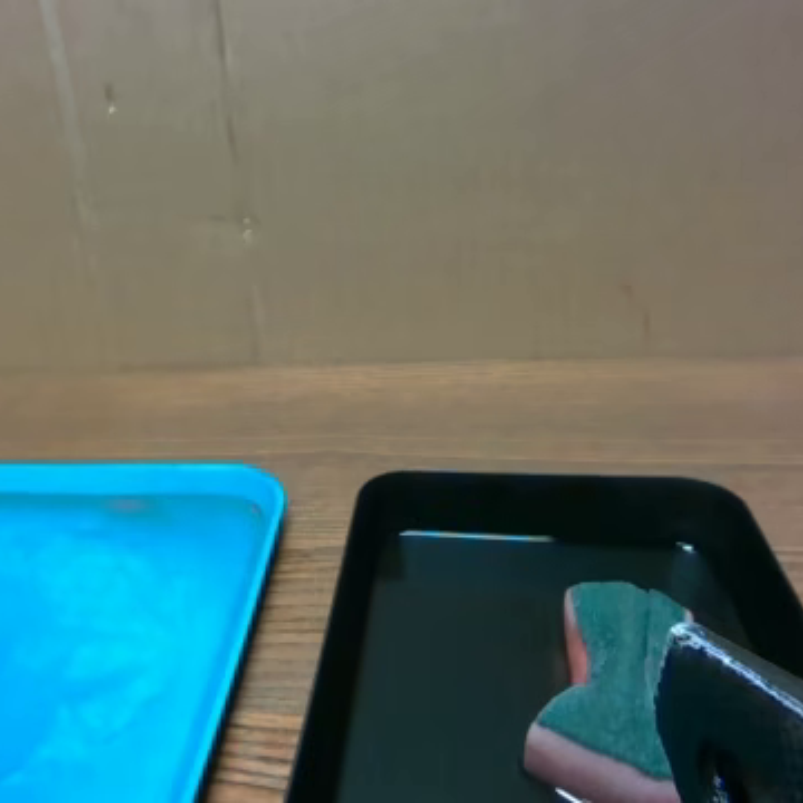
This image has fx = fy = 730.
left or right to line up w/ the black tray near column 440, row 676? right
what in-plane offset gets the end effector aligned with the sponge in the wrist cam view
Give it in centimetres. right by 9.8, down by 14.3
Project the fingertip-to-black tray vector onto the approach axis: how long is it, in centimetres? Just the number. 16.3
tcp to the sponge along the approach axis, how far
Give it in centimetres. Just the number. 10.3
